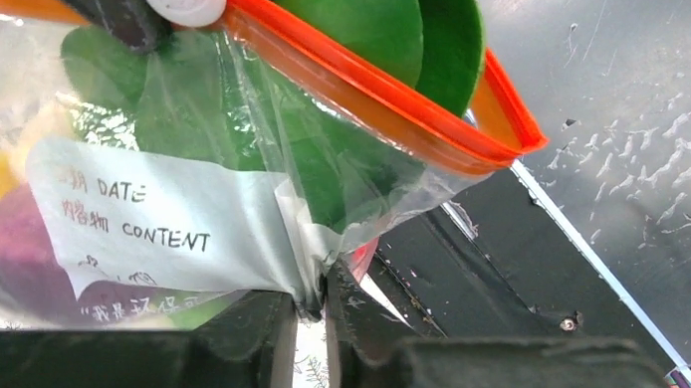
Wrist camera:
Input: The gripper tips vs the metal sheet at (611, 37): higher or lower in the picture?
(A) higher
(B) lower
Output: (B) lower
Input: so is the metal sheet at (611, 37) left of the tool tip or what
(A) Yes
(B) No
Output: (B) No
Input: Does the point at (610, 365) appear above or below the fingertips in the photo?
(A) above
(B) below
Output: (B) below
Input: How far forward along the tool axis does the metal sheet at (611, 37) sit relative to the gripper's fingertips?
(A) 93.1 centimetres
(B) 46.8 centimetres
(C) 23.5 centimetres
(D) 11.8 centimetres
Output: (C) 23.5 centimetres
